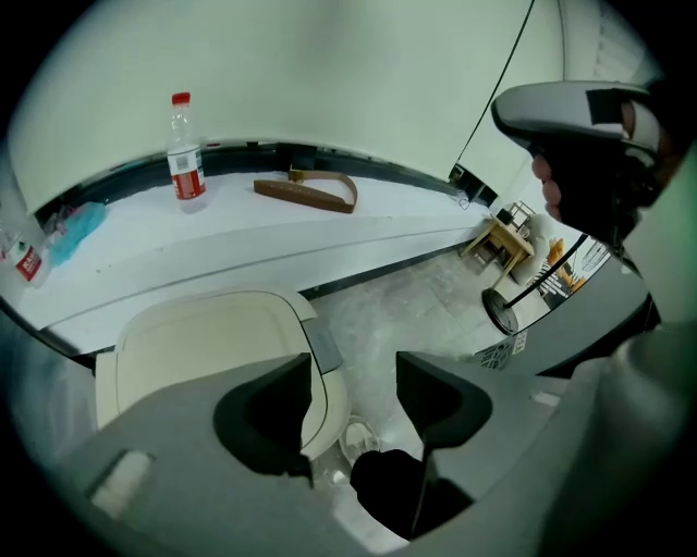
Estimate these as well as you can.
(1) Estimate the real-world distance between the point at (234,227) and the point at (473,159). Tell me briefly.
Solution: Looks like 1243 millimetres.
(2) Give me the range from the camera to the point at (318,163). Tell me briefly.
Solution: Somewhere near 502 millimetres.
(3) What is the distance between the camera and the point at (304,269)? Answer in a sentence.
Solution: I'd say 460 millimetres.
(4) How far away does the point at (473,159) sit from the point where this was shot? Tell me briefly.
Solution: About 730 millimetres.
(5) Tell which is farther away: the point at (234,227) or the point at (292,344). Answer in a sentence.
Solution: I'd go with the point at (234,227).
